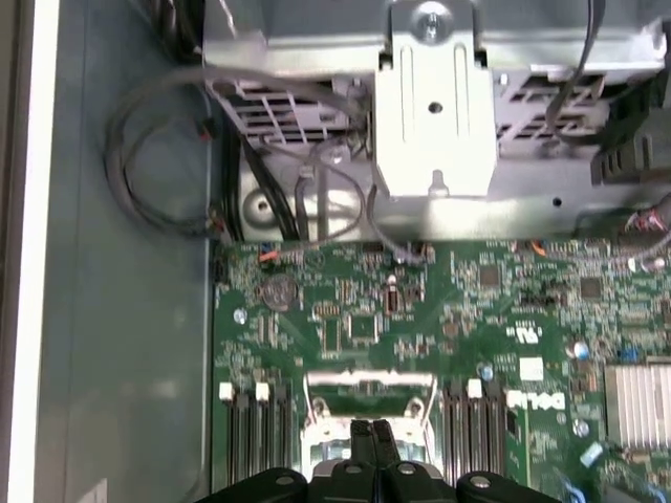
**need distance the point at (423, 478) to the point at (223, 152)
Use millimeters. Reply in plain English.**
Taking depth into account, the point at (423, 478) and the point at (223, 152) are 217 millimeters apart.

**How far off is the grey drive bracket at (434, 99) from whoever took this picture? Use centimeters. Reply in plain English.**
The grey drive bracket at (434, 99) is at a depth of 16.8 centimeters.

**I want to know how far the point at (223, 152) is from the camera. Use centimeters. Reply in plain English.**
The point at (223, 152) has a depth from the camera of 26.0 centimeters.

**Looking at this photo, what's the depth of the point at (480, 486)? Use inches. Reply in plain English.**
The point at (480, 486) has a depth from the camera of 4.0 inches.

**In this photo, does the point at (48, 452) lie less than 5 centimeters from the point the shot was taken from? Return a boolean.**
False

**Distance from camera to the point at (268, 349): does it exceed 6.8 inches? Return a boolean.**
True

